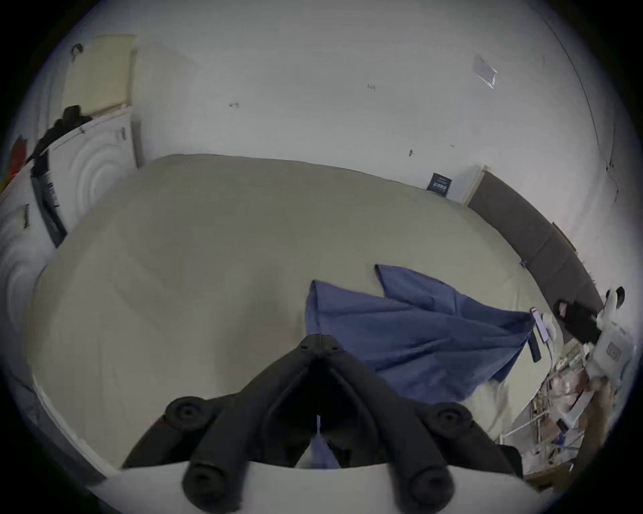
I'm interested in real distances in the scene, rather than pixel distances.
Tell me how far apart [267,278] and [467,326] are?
39.4cm

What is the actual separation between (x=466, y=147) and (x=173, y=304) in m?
1.546

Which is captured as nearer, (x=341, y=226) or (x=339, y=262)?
(x=339, y=262)

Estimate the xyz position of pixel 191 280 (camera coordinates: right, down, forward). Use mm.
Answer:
(-225, 39, 277)

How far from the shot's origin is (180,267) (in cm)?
28.7

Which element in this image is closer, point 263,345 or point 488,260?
point 263,345

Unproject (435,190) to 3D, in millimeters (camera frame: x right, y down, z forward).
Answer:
(770, -457, 1088)

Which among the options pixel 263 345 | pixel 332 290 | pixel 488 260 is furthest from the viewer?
pixel 488 260

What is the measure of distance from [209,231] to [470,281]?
705 mm

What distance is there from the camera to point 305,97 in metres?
0.679

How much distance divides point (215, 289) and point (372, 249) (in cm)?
35.0

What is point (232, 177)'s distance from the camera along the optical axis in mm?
585

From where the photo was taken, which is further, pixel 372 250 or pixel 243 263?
pixel 372 250

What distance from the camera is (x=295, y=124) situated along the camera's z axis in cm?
77.3

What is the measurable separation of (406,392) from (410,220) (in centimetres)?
55.9

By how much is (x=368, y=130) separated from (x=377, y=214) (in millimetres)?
570

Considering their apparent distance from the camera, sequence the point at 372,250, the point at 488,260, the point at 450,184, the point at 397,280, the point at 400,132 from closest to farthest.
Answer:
the point at 397,280
the point at 372,250
the point at 488,260
the point at 400,132
the point at 450,184

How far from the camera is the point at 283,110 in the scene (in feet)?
2.345

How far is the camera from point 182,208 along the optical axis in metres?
0.404

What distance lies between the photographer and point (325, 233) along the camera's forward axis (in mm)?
448

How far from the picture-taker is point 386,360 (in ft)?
0.788

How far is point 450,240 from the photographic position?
1.952 feet

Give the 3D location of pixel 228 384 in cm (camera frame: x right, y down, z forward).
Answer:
(-11.9, 16.2, 18.9)
